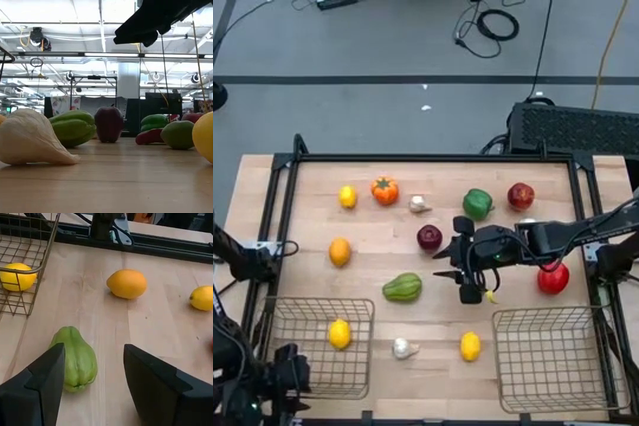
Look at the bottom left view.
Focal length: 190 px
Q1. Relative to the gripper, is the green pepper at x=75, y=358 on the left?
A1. Yes

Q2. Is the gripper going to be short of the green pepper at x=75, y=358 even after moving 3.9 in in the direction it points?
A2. Yes

